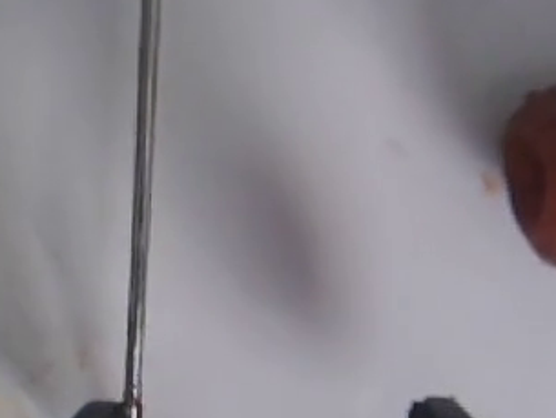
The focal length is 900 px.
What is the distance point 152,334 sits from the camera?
13.9 cm

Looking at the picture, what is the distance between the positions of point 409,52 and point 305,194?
25 mm

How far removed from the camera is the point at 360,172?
0.430 feet

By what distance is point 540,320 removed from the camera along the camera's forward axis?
13.4cm

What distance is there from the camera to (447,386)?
13.8 cm

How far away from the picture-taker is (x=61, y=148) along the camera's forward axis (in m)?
0.134

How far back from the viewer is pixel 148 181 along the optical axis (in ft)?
0.439

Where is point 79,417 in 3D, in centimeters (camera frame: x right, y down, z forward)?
(-2.4, 2.5, 10.9)

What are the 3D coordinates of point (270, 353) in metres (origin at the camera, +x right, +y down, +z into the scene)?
(-0.001, 0.022, 0.139)

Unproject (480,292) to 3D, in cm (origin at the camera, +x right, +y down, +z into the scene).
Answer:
(3.0, 1.2, 13.4)

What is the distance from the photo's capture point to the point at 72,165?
13.4cm

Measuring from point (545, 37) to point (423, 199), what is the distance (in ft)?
0.092

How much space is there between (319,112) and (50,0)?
4.2 centimetres

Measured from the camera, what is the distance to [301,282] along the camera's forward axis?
13.6 cm

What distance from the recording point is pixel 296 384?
0.457 ft

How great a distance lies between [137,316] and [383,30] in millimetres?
57

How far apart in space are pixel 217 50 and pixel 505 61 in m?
0.040

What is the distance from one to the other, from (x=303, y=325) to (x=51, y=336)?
3.9 centimetres
